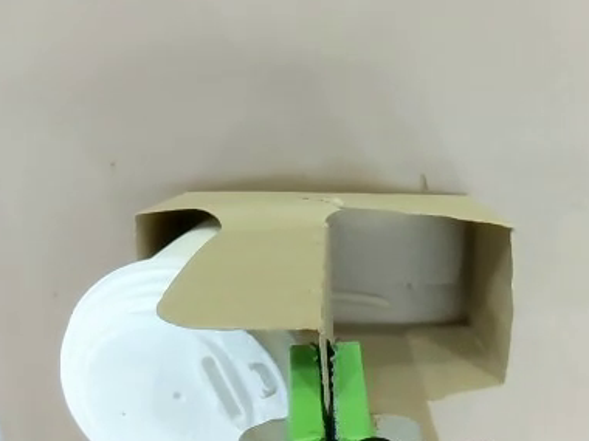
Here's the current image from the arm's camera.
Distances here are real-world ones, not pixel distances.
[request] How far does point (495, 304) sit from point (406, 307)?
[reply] Close to 6.1 cm.
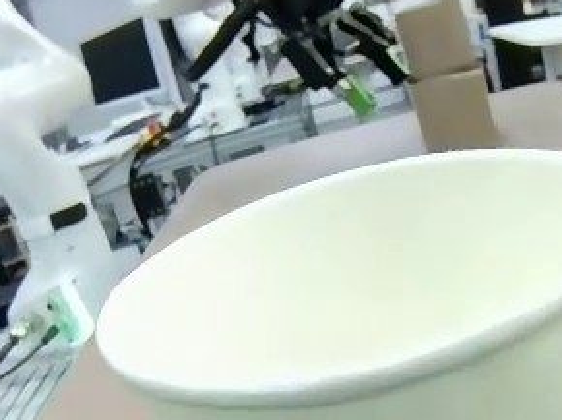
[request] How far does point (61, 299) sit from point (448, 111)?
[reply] Close to 56.8 cm.
